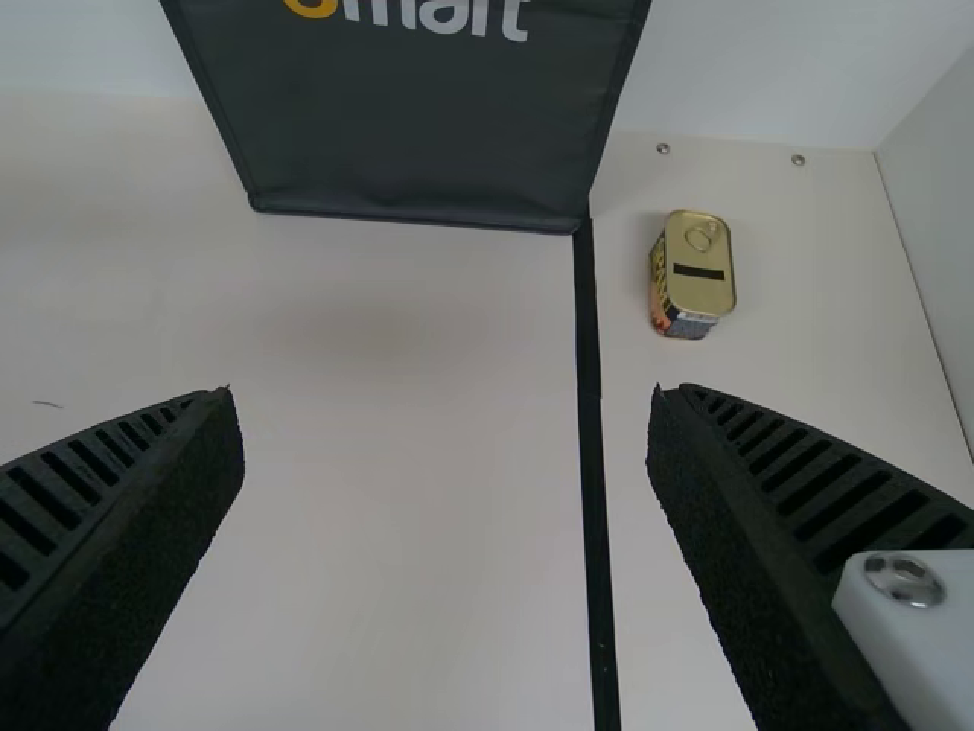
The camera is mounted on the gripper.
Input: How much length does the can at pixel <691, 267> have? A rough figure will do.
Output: Estimated 11 cm.
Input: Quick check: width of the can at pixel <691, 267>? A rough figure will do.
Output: 6 cm wide.
